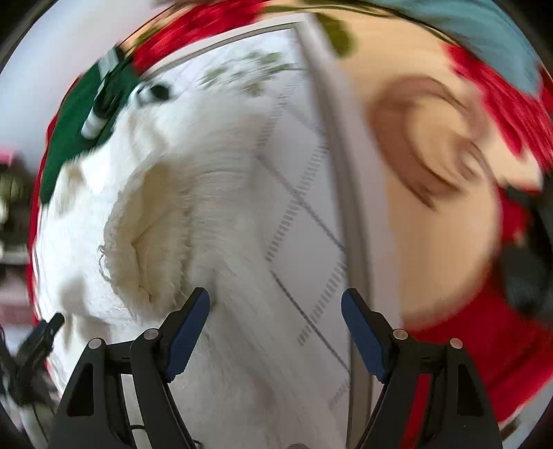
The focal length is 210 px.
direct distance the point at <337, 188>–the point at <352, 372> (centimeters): 15
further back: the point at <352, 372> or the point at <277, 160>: point at <277, 160>
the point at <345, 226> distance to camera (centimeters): 16
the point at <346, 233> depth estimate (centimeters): 16
